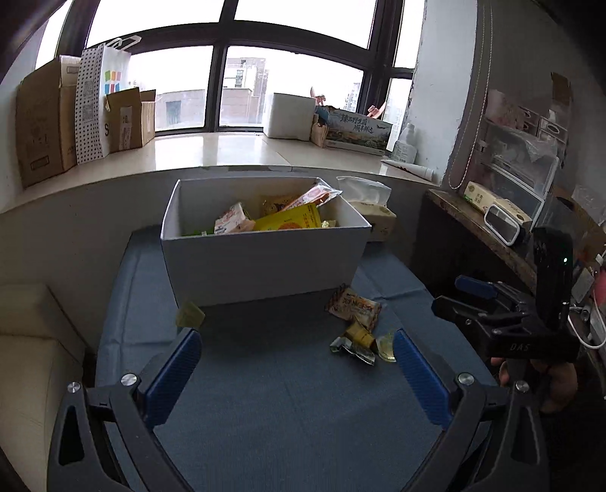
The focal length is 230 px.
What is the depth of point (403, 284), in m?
0.428
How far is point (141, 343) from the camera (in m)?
0.243
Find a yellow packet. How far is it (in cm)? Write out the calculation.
Location: (299, 217)
Edges: (259, 218), (318, 215)
Apparent size = √((318 - 259)² + (218 - 215)²) = 59 px
True size ≈ 9.4 cm
Distance = focal length · true size / apparent size = 230 · 9.4 / 59 = 36.6 cm
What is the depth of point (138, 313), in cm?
27.7
